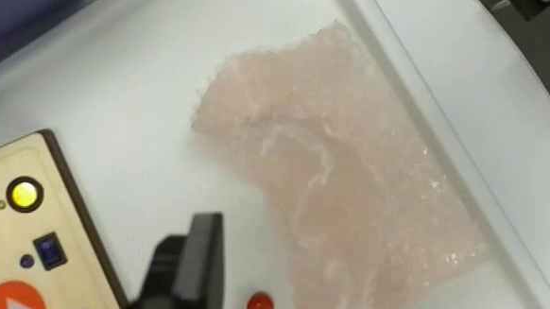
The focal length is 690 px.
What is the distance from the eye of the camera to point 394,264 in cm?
46.9

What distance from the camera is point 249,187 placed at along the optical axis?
1.530 feet

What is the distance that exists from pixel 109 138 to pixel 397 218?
201mm

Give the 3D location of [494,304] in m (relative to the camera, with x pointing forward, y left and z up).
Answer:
(0.477, -0.151, -0.104)

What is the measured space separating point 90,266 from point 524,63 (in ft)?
1.050

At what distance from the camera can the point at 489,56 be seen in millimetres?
472

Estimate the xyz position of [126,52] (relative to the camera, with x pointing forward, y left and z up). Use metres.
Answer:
(0.460, 0.099, 0.068)

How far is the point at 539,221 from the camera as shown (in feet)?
1.571

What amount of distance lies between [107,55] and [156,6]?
4.6 cm

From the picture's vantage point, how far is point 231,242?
1.536 ft

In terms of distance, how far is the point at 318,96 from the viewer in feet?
1.511

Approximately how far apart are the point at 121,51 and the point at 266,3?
0.101 m

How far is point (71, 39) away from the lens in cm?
45.7

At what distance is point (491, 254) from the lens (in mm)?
471

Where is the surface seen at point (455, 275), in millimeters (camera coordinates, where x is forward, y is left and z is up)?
(471, -123, -82)

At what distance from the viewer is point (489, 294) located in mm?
476

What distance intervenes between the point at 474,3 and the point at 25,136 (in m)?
0.311

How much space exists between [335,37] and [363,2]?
2.9 centimetres
